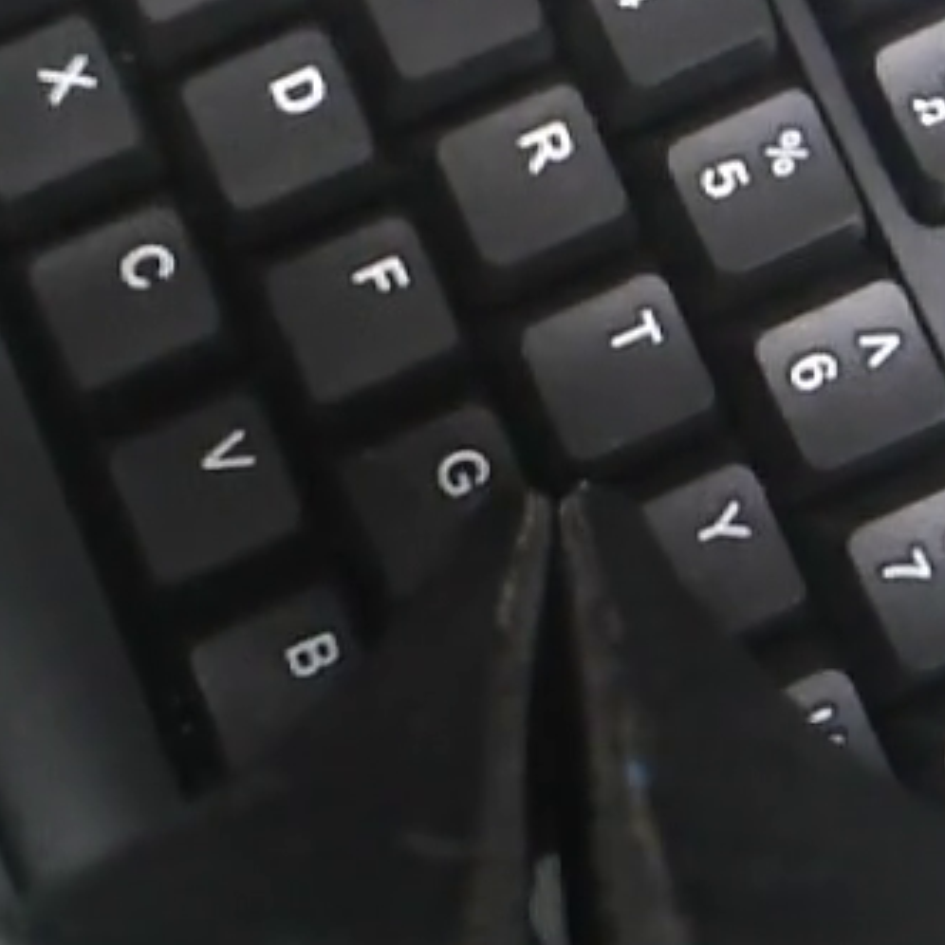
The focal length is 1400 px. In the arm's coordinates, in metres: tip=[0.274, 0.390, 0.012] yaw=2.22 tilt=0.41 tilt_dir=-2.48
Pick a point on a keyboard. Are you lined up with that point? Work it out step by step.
Keyboard: at (249, 112)
Going straight down, the gripper lands at: (552, 653)
Gap right in the picture ≈ -0.029 m
Gap up in the picture ≈ 0.048 m
Picture right, in the arm's axes = (cos(yaw), sin(yaw)) = (cos(2.22), sin(2.22)) = (-0.605, 0.797)
Picture up, in the arm's axes = (-sin(yaw), cos(yaw)) = (-0.797, -0.605)
Move = gap right × picture right + gap up × picture up = -0.029 × (-0.605, 0.797) + 0.048 × (-0.797, -0.605) = (-0.021, -0.052) m
Target = tip + move = (0.274, 0.390) + (-0.021, -0.052) = (0.253, 0.338) m
Distance to move = √((-0.021)² + (-0.052)²) = 0.056 m
Lined up (within 0.02 m)? 0.056 ≥ 0.02, so no
